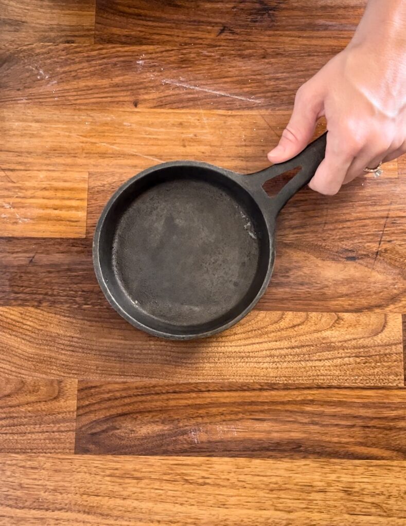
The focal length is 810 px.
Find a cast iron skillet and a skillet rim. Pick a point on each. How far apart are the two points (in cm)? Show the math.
Cast iron skillet: at (193, 243), depth ≈ 63.7 cm
Skillet rim: at (190, 163), depth ≈ 61.6 cm
Difference across the image ≈ 6.0 cm
Depth difference = 63.7 - 61.6 = 2.1 cm
Straight-line distance = √(difference across the image² + depth difference²) = √(6.0² + 2.1²) = 6.4 cm
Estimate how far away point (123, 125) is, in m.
0.65
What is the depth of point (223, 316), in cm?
63.3
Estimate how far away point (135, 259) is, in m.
0.64
